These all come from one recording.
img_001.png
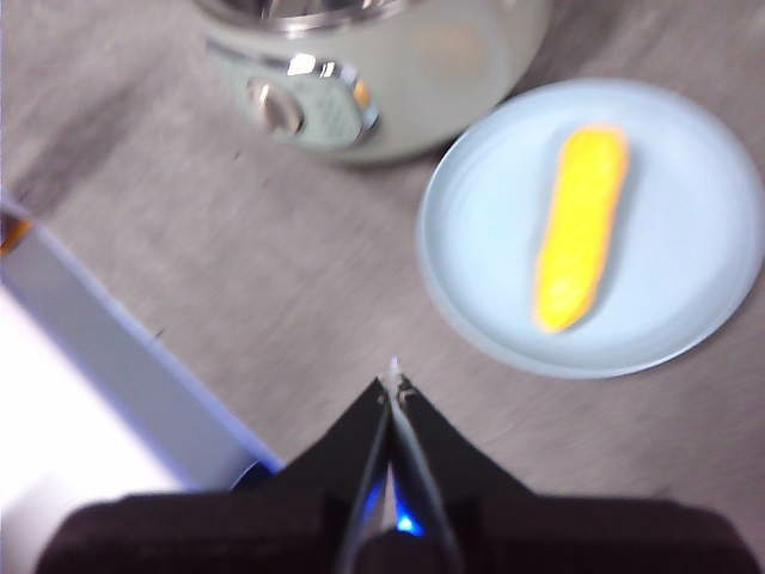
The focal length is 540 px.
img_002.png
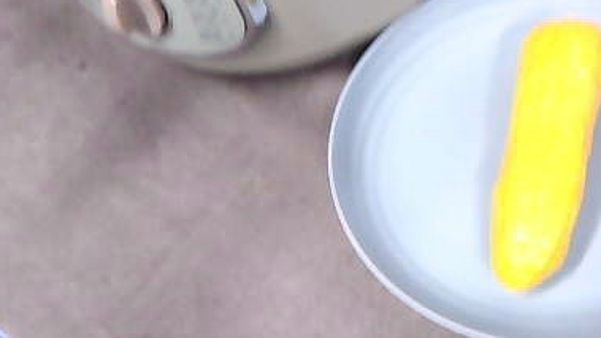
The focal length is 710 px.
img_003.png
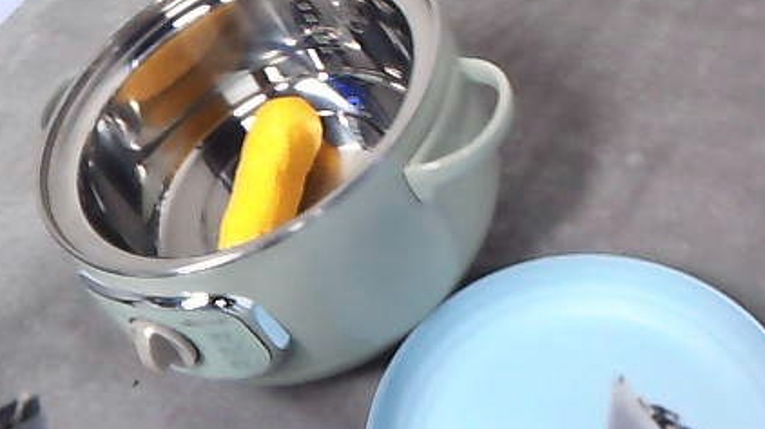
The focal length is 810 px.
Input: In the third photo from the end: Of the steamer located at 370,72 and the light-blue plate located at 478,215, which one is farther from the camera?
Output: The light-blue plate.
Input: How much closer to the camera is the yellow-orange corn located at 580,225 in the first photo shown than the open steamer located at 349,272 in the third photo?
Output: 6.9 cm.
